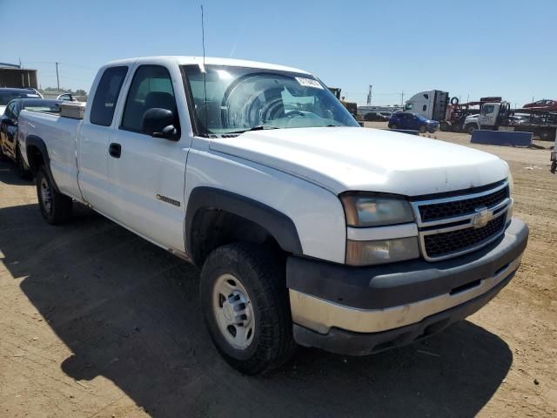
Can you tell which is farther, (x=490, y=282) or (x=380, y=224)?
(x=490, y=282)

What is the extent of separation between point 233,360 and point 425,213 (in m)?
1.53

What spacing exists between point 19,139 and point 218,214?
17.3 ft

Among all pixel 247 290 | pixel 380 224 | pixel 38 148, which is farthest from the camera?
pixel 38 148

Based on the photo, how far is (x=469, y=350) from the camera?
317cm

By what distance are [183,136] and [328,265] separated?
1.54 m

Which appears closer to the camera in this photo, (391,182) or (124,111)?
(391,182)

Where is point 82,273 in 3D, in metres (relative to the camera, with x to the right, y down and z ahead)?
(-1.98, 0.65, 4.41)

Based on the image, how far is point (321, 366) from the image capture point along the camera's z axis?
2975 mm

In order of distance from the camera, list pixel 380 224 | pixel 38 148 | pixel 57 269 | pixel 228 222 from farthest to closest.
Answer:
pixel 38 148 > pixel 57 269 > pixel 228 222 > pixel 380 224

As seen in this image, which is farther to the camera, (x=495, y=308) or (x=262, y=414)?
(x=495, y=308)

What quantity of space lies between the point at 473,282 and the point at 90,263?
3.80 m

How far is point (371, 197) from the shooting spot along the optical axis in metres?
2.18

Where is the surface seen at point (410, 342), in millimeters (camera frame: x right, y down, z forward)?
(716, 726, 2373)

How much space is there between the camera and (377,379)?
2.85 meters

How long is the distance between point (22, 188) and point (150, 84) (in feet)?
19.8

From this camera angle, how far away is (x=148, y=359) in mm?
3010

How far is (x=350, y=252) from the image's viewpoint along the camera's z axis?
7.04 feet

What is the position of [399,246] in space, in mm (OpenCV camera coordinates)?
(614, 187, 2209)

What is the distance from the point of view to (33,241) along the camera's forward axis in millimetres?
5258

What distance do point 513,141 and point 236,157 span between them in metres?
27.1

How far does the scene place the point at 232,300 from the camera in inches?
110

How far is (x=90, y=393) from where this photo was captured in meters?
2.67
